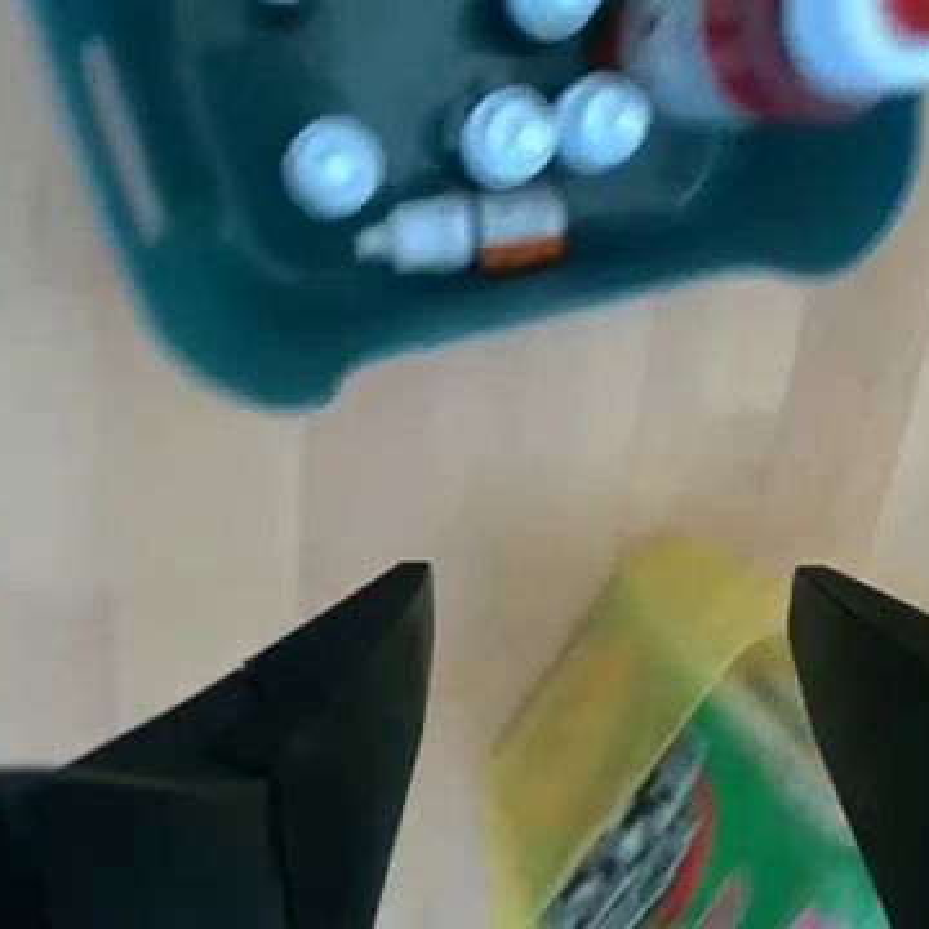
| the red-and-white bottle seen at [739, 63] relative to gripper | Right: 0.9 inches, then up: 2.7 inches, then forward: 2.6 inches |
| gripper aim correction toward the teal bin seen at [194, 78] | Left: 3.4 inches, then up: 2.7 inches |
| TCP to the teal bin along tool axis | 4.1 inches |
